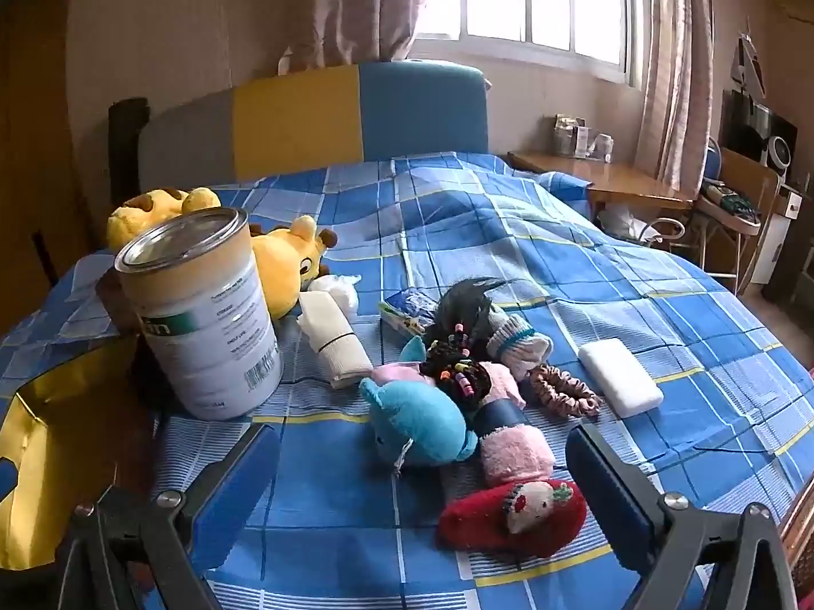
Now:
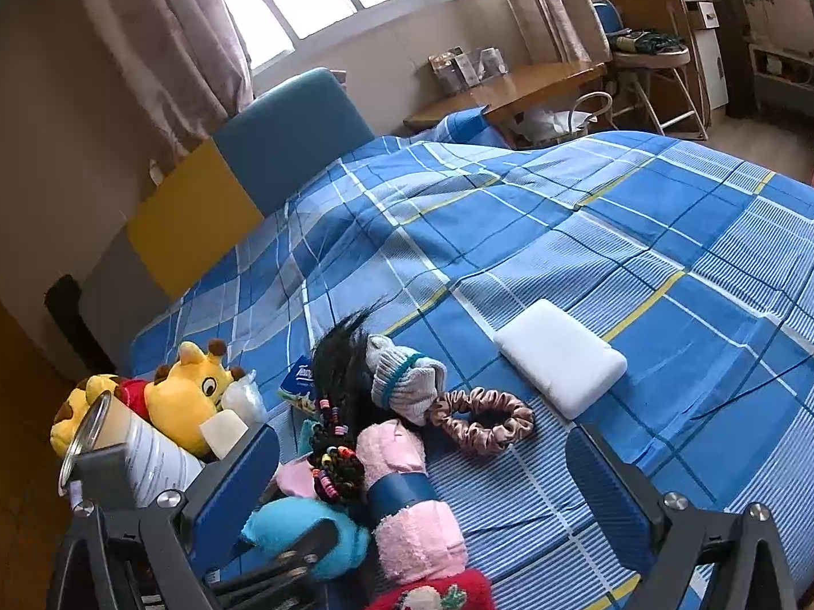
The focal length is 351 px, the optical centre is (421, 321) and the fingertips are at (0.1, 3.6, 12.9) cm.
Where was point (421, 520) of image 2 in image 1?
[534, 436]
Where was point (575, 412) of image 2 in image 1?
[627, 413]
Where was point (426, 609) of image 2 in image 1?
[540, 498]
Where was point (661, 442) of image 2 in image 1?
[674, 451]
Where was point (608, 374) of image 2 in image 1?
[652, 401]
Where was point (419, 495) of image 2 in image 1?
[526, 421]
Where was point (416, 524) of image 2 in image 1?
[531, 437]
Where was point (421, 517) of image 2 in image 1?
[534, 434]
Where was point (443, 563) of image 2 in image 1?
[548, 470]
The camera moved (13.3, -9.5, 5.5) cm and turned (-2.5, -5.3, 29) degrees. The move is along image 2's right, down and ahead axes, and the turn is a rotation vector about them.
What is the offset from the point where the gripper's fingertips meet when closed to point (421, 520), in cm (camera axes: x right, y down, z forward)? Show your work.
In image 1: (534, 436)
Lens distortion: too large to triangulate
Depth ~ 17.7 cm
Right of the camera ~ 0.0 cm
Down from the camera ~ 11.4 cm
Offset = (right, down, depth) - fingertips = (0.0, 11.4, 17.7) - (0.1, 3.6, 12.9) = (-0.1, 7.8, 4.8) cm
If I closed now, would that point be between the fingertips? no
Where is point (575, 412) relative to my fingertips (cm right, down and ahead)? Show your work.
In image 1: (627, 413)
Lens distortion: too large to triangulate
Depth ~ 20.7 cm
Right of the camera ~ 10.0 cm
Down from the camera ~ 5.9 cm
Offset = (right, down, depth) - fingertips = (10.0, 5.9, 20.7) - (0.1, 3.6, 12.9) = (9.9, 2.3, 7.8) cm
If I closed now, would that point be between the fingertips? no
